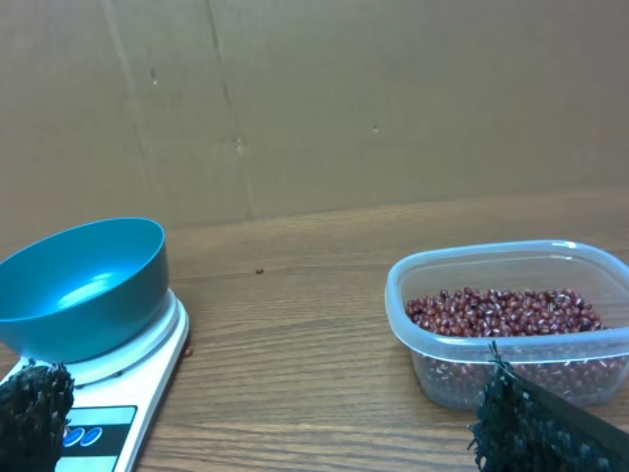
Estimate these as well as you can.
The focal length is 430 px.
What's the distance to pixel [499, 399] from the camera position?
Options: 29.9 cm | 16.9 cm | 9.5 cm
9.5 cm
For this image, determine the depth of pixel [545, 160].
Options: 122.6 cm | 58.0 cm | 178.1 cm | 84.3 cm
58.0 cm
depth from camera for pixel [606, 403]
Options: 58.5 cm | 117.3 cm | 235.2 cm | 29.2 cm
29.2 cm
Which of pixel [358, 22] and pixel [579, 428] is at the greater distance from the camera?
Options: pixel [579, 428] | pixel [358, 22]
pixel [358, 22]
